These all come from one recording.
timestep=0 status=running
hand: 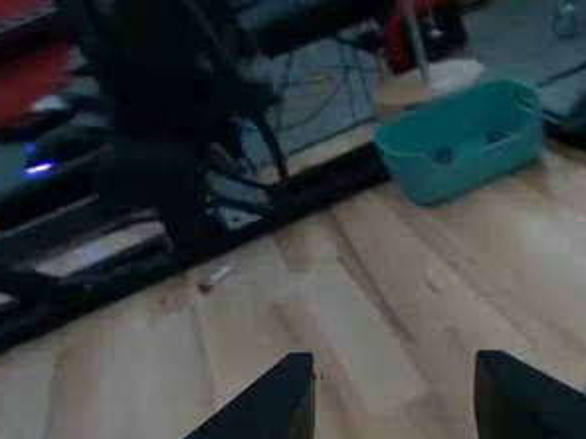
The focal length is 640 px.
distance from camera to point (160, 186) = 40 centimetres
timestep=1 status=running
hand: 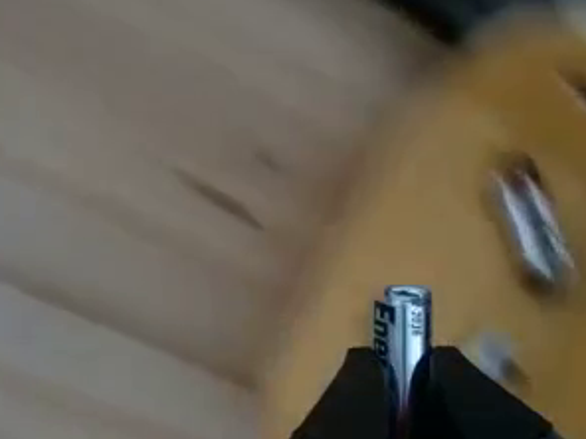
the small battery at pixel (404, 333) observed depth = 10 centimetres
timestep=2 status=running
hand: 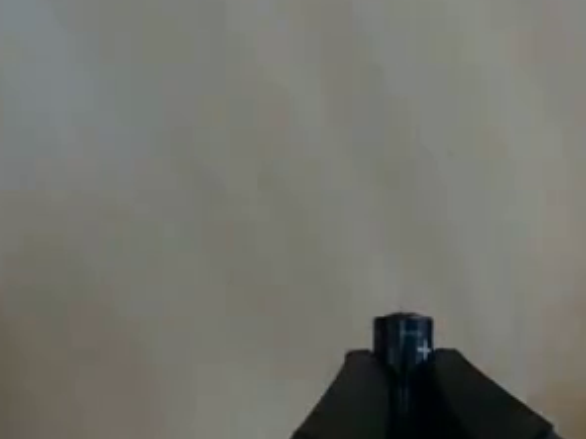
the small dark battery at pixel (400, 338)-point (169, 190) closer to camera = the small dark battery at pixel (400, 338)
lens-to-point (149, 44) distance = 17 centimetres
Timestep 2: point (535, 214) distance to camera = 19 centimetres
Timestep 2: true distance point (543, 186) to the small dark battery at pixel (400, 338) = 12 centimetres
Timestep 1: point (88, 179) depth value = 20 centimetres
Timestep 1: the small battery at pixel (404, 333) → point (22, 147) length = 14 centimetres
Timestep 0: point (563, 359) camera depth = 38 centimetres
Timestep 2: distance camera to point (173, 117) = 17 centimetres
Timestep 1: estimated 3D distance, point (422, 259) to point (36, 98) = 13 centimetres
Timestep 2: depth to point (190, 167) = 17 centimetres
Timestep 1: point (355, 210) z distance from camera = 21 centimetres
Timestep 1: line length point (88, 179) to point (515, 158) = 14 centimetres
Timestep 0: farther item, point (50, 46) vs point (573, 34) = point (573, 34)
